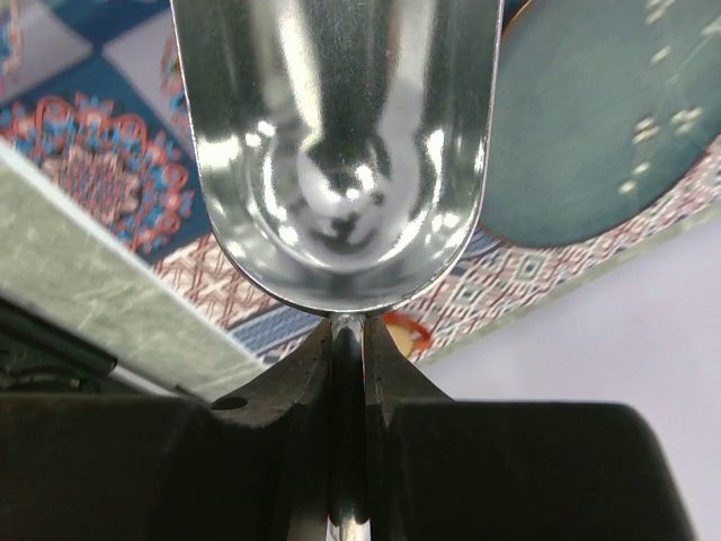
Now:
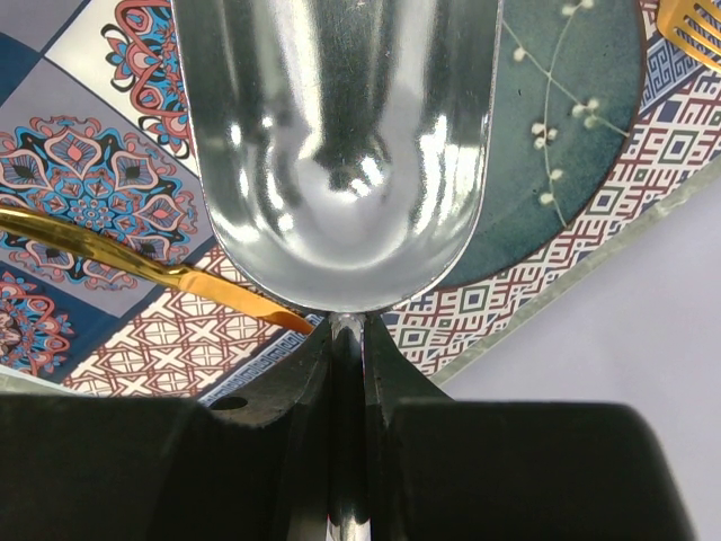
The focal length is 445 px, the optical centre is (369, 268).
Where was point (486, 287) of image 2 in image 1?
[542, 259]
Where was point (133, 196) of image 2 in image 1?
hidden
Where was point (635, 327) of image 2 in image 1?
[646, 320]
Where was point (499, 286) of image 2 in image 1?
[552, 261]
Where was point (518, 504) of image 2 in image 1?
on the gripper
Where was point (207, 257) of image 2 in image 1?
hidden
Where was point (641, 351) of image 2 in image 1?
[650, 339]
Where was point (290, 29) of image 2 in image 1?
moved
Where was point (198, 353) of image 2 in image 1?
hidden
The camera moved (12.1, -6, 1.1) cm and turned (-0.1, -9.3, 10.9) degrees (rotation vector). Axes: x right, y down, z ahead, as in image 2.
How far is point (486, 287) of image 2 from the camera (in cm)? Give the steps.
Match in image 1: (542, 259)
Lens distortion: small
Corrected for the turn = (542, 259) rotated by (0.1, 9.3, -10.9) degrees = (626, 215)
Disparity in x = 626 − 486 = 140 px
Pixels from centre = 626 − 369 = 257 px
Depth = (focal length × move right − pixels from centre × move ahead) ÷ disparity = (445 × 12.1 − 257 × 1.1) ÷ 140 = (5384.5 − 282.7) ÷ 140 = 5101.8 ÷ 140 = 36.4 cm
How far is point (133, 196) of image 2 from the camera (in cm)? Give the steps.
Match in image 1: hidden, so can't triangulate
Estimated depth ≈ 24.3 cm
